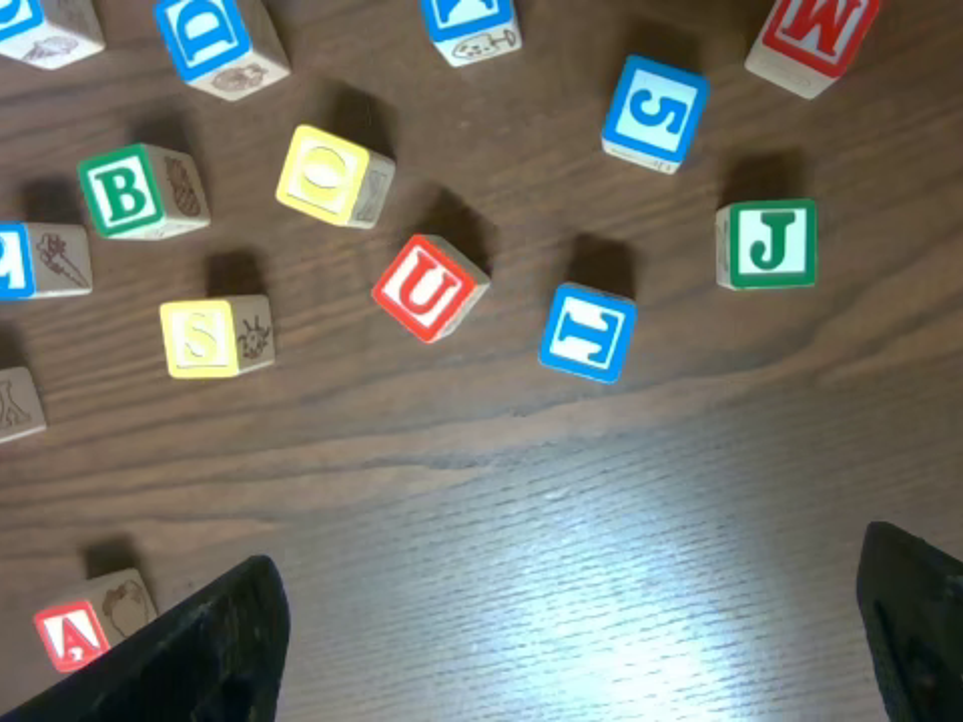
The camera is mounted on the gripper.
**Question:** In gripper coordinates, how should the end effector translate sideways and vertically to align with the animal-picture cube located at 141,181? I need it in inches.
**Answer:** left 6.2; up 1.2

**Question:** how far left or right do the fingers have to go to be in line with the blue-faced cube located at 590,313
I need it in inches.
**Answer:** right 0.5

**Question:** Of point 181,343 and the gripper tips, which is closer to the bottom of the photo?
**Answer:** the gripper tips

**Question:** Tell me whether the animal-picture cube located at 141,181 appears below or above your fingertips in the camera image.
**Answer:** above

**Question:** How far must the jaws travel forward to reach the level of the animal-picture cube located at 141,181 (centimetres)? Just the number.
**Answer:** 18.0

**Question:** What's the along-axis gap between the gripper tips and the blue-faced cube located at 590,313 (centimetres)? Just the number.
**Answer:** 15.1

